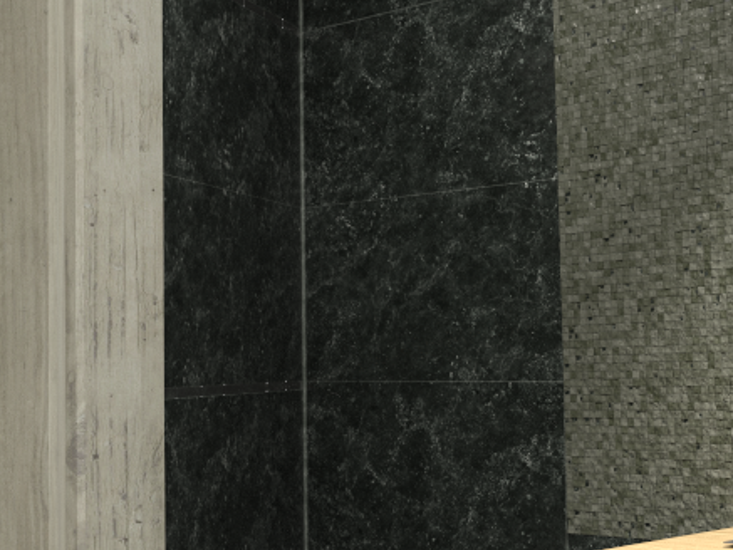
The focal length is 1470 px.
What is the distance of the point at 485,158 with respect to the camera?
4.13 meters

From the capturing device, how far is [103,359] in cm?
129

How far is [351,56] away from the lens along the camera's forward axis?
4.54m

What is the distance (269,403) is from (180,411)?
591 mm

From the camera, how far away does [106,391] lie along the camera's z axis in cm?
130

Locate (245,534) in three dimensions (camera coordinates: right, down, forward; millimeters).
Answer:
(-344, 741, 4198)

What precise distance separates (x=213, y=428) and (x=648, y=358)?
119 cm

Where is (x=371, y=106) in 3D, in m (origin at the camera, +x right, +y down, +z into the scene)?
(0.02, -0.51, 4.47)

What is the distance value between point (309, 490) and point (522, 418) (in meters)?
0.91

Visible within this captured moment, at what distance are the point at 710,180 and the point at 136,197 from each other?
2495 millimetres

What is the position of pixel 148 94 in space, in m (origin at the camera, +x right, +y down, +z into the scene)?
(-0.21, -0.17, 1.40)

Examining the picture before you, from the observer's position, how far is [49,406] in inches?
50.0

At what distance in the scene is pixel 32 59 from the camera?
1295 millimetres

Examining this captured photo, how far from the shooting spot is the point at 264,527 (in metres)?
4.32

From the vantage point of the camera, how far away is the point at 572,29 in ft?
12.9

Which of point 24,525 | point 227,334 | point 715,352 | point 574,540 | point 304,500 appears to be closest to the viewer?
point 24,525

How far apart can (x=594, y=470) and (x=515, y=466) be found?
272mm

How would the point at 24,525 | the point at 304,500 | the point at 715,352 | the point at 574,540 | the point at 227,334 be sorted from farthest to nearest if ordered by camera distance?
the point at 304,500 > the point at 227,334 > the point at 574,540 > the point at 715,352 > the point at 24,525

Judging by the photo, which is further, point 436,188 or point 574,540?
point 436,188

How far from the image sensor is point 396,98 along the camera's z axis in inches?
173

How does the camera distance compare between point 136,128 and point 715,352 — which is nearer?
point 136,128

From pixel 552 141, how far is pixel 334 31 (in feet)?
3.17

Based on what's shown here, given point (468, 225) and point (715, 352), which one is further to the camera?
point (468, 225)
